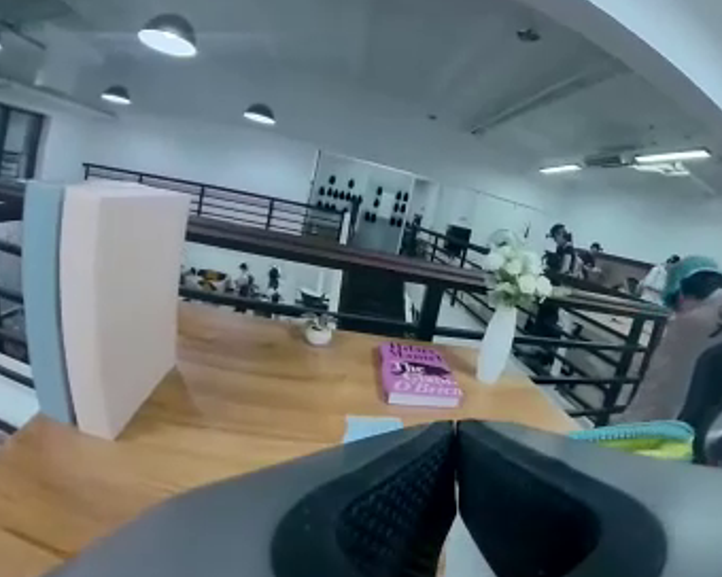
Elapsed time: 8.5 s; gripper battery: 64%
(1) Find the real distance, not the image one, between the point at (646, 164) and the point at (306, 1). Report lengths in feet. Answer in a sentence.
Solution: The direct distance between the point at (646, 164) and the point at (306, 1) works out to 16.4 ft.
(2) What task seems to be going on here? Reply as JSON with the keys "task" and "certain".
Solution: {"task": "handling or arranging items on a wooden table", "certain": false}
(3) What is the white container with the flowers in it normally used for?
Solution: Holding and displaying flowers
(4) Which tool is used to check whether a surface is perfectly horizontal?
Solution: A spirit level
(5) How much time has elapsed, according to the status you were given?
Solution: The elapsed time is 8.5 seconds.
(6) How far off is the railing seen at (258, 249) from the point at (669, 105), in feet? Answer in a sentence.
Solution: The segment joining the point at (669, 105) and the railing seen at (258, 249) has a length of 14.8 ft.
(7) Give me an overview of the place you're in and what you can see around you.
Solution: I'm at a wooden table on an upper level of a large indoor space with white walls, dark railings and hanging lamps. On the table are a pink book, a white vase of white flowers, a small potted plant and some tall upright book-like objects. Several people are visible in the background.
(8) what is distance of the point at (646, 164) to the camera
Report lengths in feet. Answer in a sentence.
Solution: Looking through the camera, the point at (646, 164) is about 10.4 ft away.
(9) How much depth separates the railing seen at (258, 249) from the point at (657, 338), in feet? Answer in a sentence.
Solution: The distance from the camera to the point at (657, 338) minus the distance to the railing seen at (258, 249) comes out to 0.7 ft.
